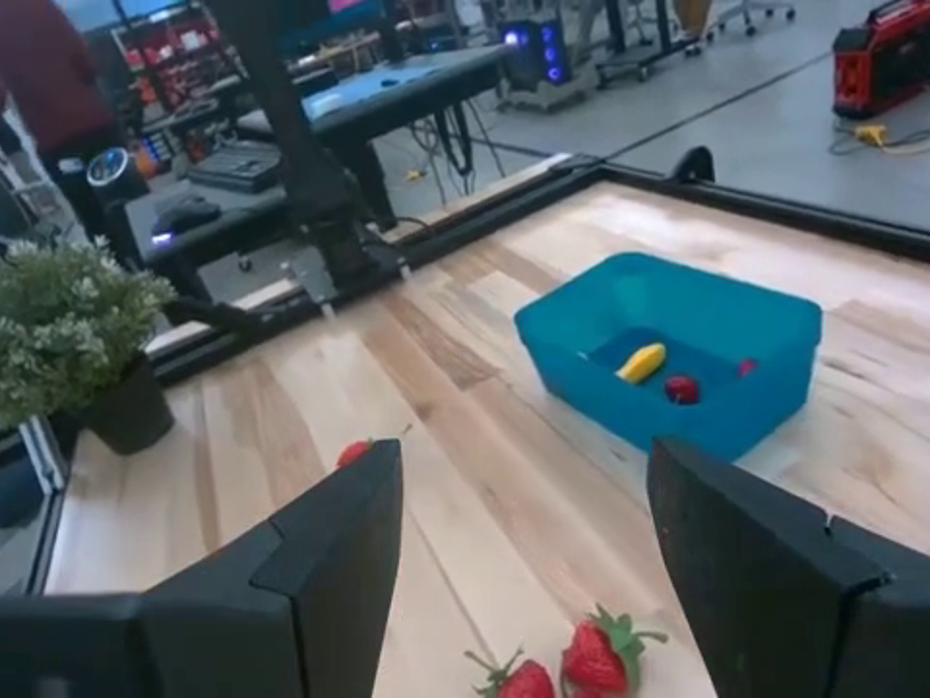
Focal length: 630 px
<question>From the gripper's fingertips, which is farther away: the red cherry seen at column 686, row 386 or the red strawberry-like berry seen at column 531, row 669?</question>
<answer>The red cherry</answer>
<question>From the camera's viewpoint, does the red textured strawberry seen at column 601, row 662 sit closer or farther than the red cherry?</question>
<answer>Closer</answer>
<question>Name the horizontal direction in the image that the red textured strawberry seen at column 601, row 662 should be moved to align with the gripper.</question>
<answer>Left</answer>
